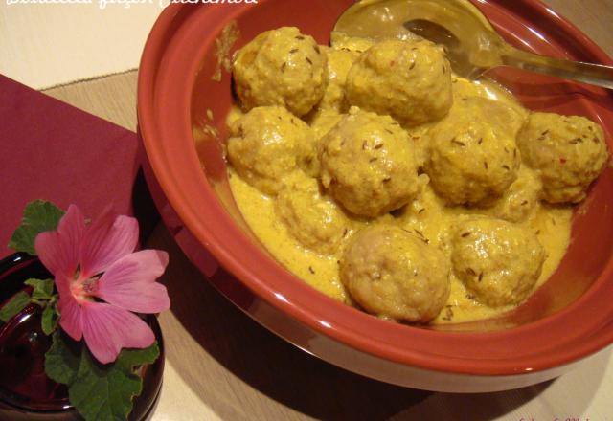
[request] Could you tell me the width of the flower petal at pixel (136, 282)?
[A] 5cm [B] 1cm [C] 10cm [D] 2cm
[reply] [D] 2cm
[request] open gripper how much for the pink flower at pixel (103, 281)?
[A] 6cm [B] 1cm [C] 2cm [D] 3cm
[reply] [A] 6cm
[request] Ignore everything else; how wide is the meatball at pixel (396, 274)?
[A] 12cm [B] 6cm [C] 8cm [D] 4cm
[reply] [D] 4cm
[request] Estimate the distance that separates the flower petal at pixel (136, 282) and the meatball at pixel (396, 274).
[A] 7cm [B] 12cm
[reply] [B] 12cm
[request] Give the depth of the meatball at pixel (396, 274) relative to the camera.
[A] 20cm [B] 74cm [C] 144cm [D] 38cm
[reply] [D] 38cm
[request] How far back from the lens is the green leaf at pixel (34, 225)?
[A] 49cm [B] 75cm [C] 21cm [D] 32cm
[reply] [D] 32cm
